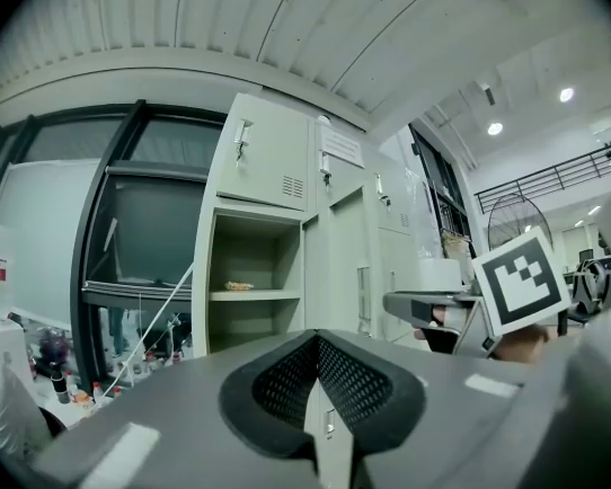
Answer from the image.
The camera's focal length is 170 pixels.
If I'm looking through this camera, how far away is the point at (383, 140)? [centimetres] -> 157.9 cm.
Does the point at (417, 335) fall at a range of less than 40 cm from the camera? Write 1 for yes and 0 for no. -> 1
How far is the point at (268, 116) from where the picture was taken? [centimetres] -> 51.9 cm.
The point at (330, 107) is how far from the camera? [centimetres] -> 132.5 cm.
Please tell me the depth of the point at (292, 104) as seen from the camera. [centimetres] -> 122.7 cm.
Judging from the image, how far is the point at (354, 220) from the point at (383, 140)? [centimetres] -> 183.8 cm.
